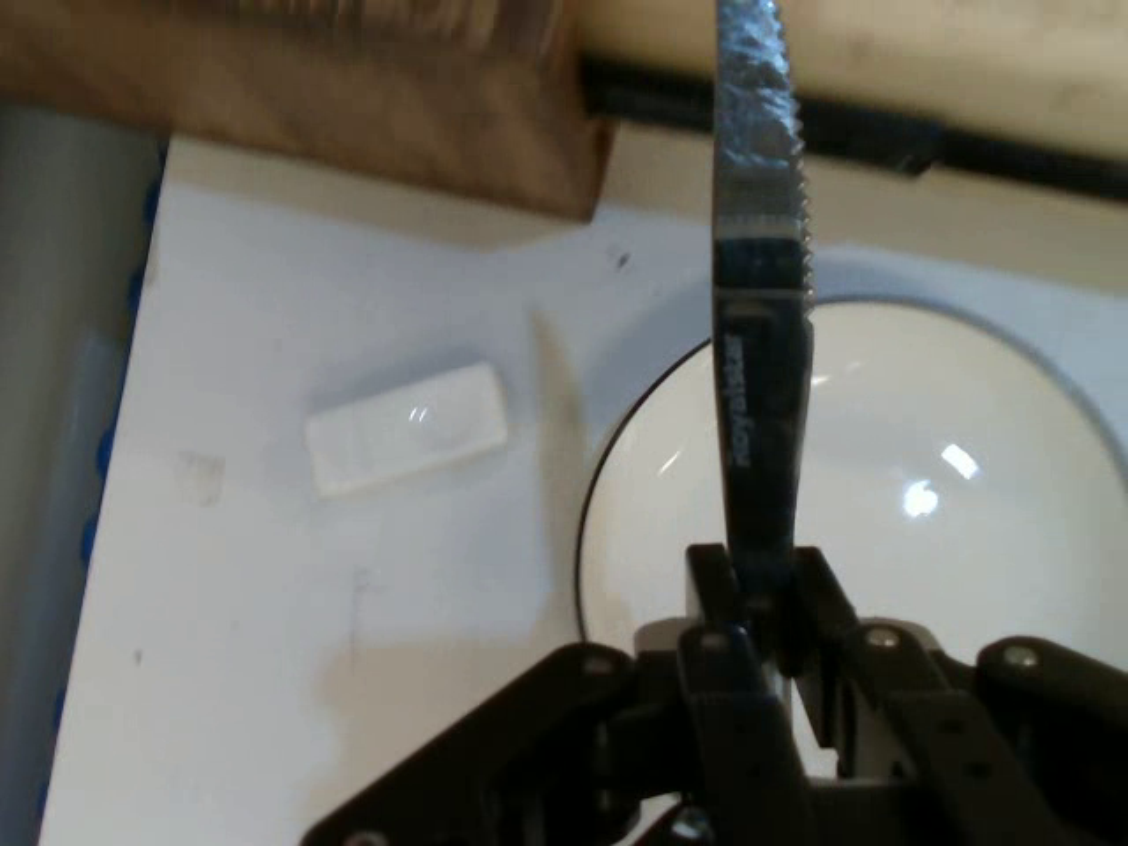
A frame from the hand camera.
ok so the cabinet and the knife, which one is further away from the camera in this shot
the cabinet

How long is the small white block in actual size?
7cm

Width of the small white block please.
3cm

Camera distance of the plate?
37cm

